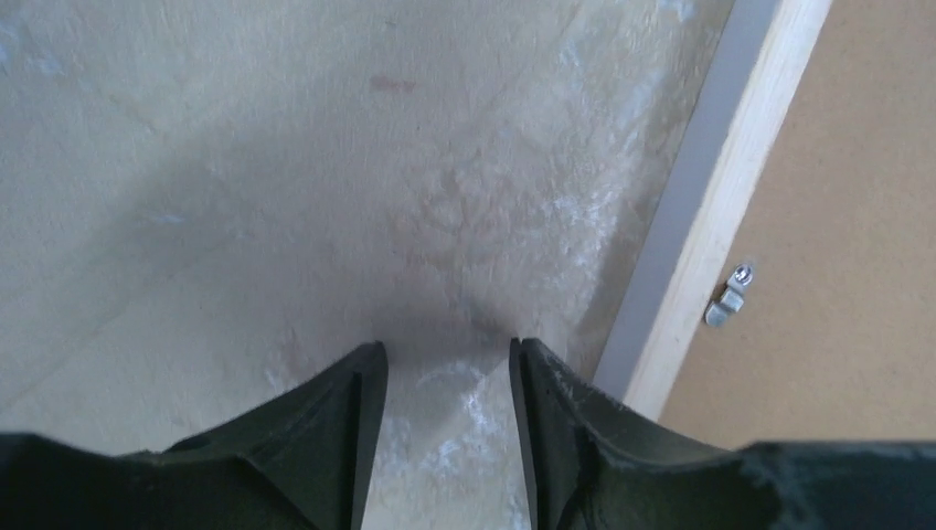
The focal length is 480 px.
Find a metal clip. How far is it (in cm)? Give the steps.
Location: (731, 296)
Opposite edges: (709, 326), (752, 269)
Span in the image = sqrt((752 - 709)^2 + (326 - 269)^2) = 71 px
Real span: about 2.4 cm
Depth = focal length * real span / span in the image = 480 * 2.4 / 71 = 16.2 cm
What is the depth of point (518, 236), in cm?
14.8
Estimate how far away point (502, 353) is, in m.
0.158
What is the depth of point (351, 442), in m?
0.104
